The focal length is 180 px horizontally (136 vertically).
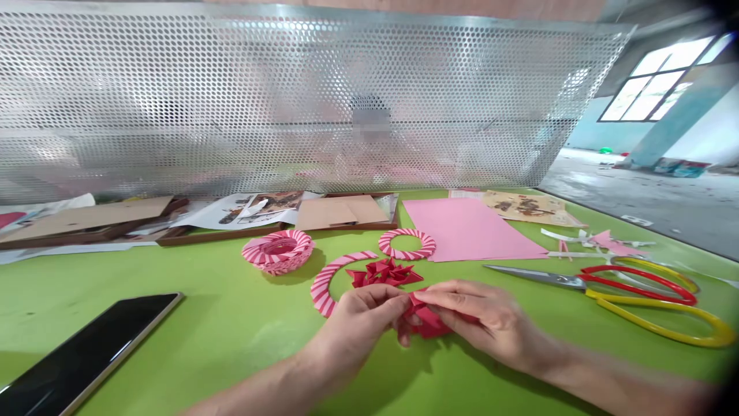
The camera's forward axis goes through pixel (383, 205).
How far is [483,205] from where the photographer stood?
20.22 inches

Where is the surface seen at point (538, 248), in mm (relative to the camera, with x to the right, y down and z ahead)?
(282, 104, 333)

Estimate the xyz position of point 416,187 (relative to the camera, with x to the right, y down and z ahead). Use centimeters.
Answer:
(11.3, -8.7, 63.8)

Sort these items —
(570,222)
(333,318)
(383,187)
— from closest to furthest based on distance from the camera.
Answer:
(333,318) < (570,222) < (383,187)

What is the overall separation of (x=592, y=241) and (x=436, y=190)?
0.390 meters

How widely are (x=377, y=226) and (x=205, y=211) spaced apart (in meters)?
0.467

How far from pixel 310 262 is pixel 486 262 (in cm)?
30.2

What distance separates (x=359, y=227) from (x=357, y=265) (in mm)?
112

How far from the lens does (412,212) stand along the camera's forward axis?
0.481 metres

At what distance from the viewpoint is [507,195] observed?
57.6 cm

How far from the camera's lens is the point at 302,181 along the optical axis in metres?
0.688

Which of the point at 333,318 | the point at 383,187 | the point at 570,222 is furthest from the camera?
the point at 383,187

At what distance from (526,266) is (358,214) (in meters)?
0.338

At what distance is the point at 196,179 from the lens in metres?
0.735

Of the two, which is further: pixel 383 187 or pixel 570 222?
pixel 383 187

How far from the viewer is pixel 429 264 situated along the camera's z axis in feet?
1.013

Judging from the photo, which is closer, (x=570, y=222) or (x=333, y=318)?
(x=333, y=318)

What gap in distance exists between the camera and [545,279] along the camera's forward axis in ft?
0.870

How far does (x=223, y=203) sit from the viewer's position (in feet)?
1.705

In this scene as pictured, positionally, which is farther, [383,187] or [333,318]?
[383,187]

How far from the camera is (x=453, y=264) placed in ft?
1.013

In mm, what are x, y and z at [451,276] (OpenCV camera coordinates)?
(104, 145, 280)

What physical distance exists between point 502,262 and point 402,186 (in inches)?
16.52
